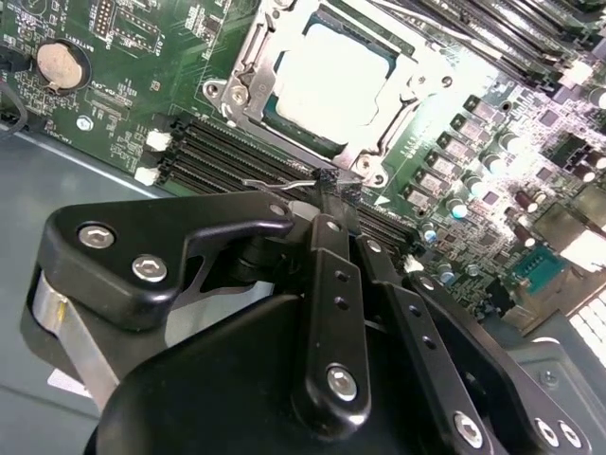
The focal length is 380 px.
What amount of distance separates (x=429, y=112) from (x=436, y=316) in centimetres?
11.0

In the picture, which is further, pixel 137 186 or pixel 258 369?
pixel 137 186

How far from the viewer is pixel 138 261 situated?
7.2 centimetres

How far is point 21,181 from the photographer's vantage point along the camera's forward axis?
0.540 feet

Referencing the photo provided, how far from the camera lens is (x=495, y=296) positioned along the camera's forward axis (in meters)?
0.222

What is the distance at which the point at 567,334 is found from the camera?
0.190 meters

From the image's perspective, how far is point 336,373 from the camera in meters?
0.064

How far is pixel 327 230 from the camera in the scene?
0.378 feet

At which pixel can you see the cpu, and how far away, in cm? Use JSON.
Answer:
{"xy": [331, 71], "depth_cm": 16.4}

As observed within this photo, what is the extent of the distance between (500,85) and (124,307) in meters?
0.180

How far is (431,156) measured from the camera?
0.621 feet

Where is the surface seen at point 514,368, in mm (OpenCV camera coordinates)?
(54, 36, 94)

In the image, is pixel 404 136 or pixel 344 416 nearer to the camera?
pixel 344 416

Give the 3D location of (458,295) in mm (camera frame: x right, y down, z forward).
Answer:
(99, 44, 235)

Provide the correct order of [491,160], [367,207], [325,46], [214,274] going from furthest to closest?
[367,207] > [491,160] > [325,46] > [214,274]

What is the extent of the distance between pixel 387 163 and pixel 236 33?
0.095m

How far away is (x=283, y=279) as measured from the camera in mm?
113

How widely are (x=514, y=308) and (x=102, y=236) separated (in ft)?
0.687
